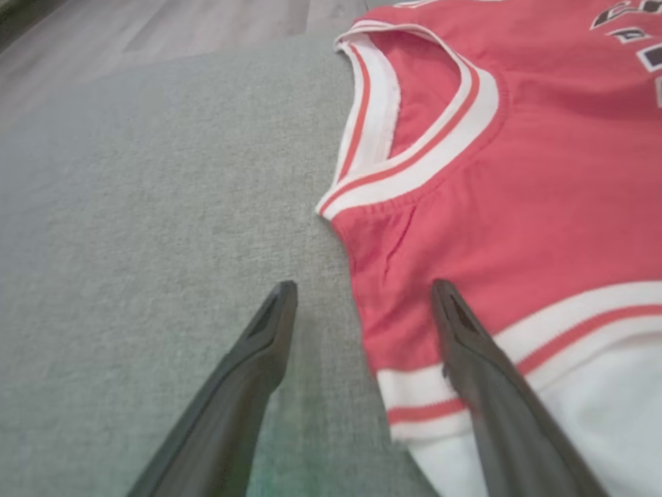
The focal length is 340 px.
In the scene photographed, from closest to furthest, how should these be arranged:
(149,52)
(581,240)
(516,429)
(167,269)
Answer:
1. (516,429)
2. (581,240)
3. (167,269)
4. (149,52)

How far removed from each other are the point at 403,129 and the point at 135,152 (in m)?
0.142

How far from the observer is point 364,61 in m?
0.190

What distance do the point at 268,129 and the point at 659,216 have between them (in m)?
0.165

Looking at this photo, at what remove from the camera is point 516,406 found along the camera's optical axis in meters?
0.064

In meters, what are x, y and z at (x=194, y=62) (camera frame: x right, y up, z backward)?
(-0.104, 0.142, -0.271)

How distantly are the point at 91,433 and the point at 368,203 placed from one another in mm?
111

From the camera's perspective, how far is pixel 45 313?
0.132 meters

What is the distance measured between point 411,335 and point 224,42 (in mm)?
1404

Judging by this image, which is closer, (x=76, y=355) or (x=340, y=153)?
(x=76, y=355)

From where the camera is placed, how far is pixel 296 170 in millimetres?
149

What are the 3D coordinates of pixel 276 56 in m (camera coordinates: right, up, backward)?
(-0.038, 0.133, -0.243)

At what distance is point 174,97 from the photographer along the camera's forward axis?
229 millimetres

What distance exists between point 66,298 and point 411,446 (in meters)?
0.135

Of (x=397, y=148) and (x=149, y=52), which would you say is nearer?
(x=397, y=148)

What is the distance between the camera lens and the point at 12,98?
49.25 inches

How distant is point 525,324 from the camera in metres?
0.089

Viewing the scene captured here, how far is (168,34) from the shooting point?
4.472 feet

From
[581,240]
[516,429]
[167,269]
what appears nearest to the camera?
[516,429]

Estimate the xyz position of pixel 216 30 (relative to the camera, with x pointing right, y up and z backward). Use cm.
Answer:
(-42.2, 81.1, -131.2)

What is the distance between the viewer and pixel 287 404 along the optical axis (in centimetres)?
9.2
